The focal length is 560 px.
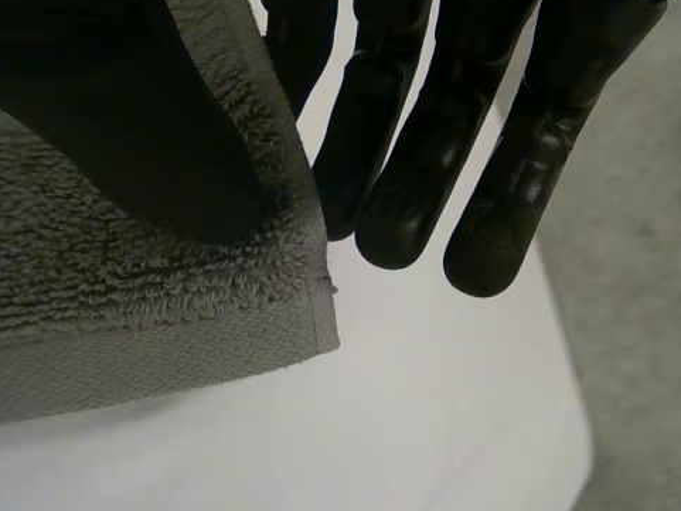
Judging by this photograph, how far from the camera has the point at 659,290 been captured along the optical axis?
1.892ft

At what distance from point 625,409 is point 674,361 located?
0.076 meters

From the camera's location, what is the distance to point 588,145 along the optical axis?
592 mm

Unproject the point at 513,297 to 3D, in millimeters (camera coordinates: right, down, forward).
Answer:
(175, 44, 575)

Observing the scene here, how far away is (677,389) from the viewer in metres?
0.581

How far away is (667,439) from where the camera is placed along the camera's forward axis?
0.594 meters

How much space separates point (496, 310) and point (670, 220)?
0.192 metres

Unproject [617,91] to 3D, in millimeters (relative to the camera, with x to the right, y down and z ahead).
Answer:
(273, -162, 569)

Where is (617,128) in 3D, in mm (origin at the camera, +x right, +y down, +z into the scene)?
(276, -127, 574)

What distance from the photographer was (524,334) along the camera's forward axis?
58.3cm

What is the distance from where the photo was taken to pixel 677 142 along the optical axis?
0.547 meters

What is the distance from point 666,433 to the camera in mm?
594

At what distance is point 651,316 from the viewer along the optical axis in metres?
0.584

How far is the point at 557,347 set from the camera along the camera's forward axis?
62.1cm
